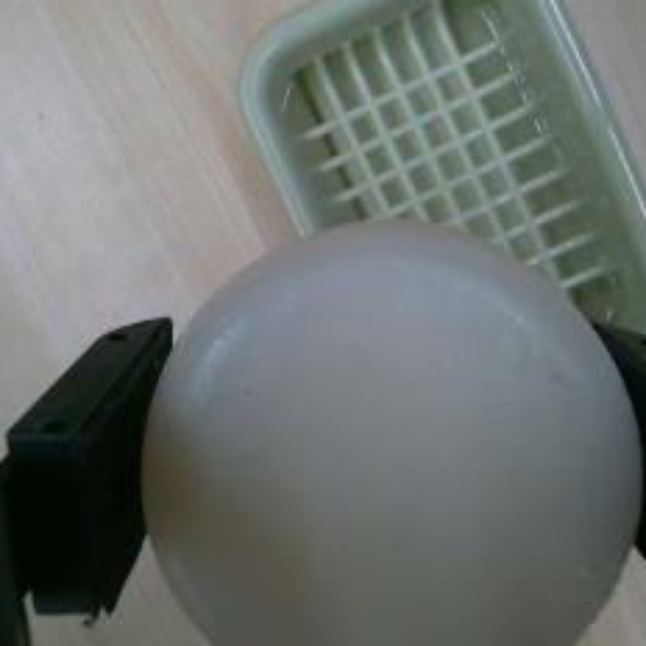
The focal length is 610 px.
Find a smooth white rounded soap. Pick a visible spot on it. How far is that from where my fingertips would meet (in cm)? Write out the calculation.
Where the fingertips would meet: pixel (361, 346), depth: about 11.2 cm
Smooth white rounded soap: pixel (394, 458), depth: about 7.2 cm
Forward = object depth - fingertip depth = 7.2 - 11.2 = -4.0 cm
Right of the fingertips: about 0.1 cm
Down from the fingertips: about 1.1 cm
Straight-line distance = sqrt(forward^2 + right^2 + down^2) = sqrt((-4.0)^2 + 0.1^2 + 1.1^2) = 4.1 cm
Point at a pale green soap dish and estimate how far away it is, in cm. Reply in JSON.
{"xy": [427, 112], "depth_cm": 16.9}
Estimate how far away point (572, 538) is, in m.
0.07
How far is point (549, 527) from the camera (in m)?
0.07
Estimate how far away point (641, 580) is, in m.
0.20
